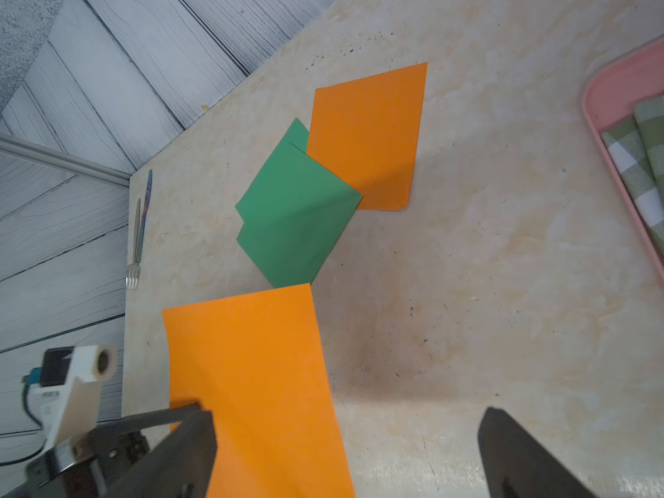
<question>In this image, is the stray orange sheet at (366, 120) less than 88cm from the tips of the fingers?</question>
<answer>Yes.</answer>
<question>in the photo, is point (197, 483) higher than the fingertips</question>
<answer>No.</answer>
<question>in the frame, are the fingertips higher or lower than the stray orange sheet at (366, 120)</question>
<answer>Lower.</answer>
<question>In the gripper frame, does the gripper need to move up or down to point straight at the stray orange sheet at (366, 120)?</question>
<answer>Up.</answer>
